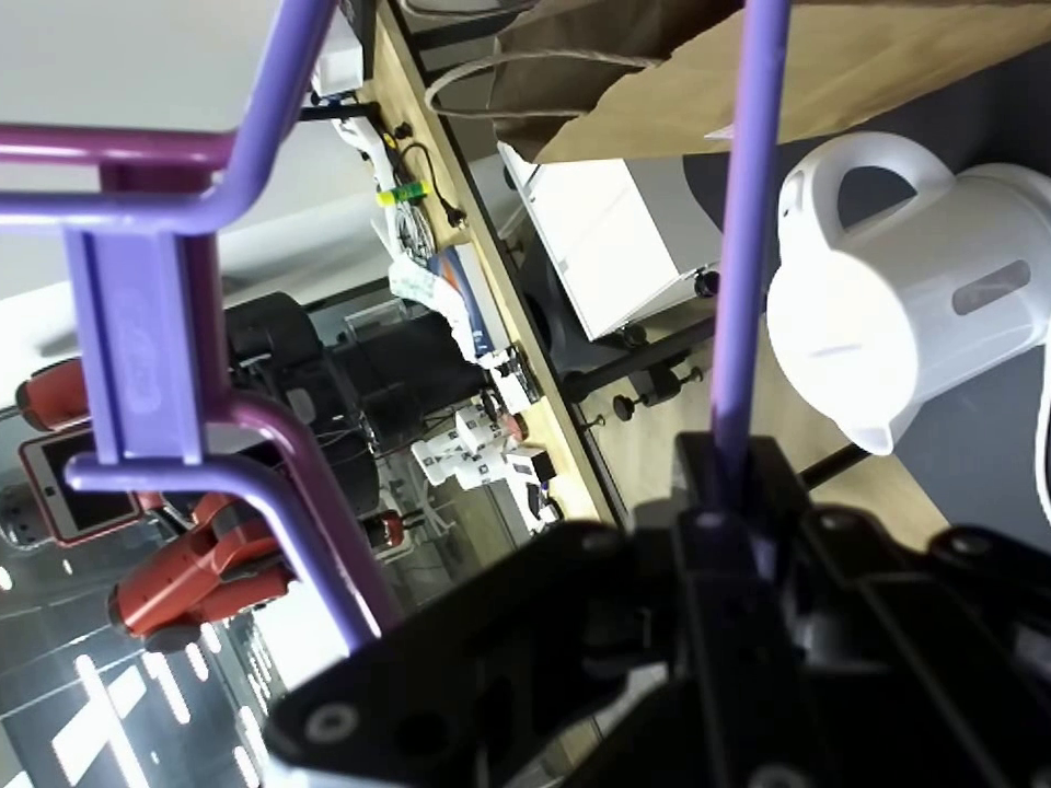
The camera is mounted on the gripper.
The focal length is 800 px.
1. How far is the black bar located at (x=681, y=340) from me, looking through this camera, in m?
Roughly 1.97 metres
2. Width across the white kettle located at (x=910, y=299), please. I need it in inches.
Roughly 8 inches
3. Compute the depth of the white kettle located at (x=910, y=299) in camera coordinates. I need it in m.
Roughly 0.46 metres
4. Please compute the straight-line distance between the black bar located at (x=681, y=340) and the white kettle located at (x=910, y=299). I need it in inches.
Roughly 60 inches
